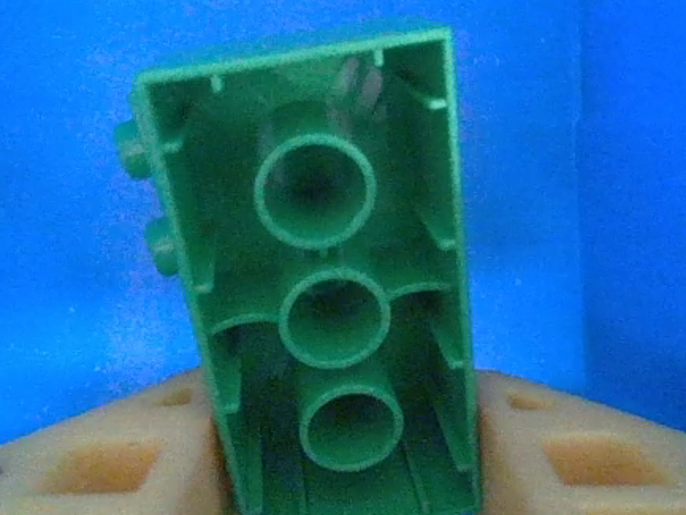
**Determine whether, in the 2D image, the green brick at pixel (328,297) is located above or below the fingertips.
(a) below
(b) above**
(b) above

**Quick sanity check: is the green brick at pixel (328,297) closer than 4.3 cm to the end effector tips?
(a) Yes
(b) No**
(a) Yes

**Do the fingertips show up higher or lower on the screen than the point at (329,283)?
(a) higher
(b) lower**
(b) lower

